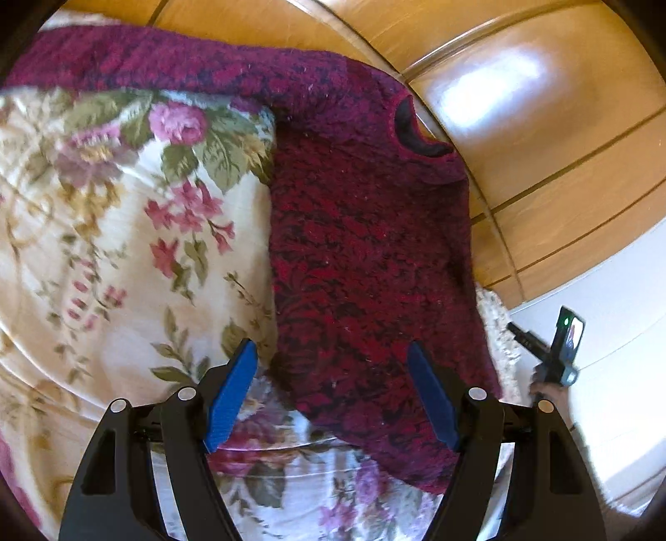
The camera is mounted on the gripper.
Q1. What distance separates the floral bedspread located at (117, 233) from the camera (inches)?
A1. Around 3.8 in.

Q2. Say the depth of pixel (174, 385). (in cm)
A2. Around 9.1 cm.

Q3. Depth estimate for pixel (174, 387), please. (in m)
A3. Around 0.091 m.

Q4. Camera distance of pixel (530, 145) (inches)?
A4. Around 12.9 in.

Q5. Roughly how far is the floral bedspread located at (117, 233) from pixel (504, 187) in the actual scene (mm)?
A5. Around 606 mm.

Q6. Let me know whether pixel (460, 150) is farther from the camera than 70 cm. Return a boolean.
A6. False

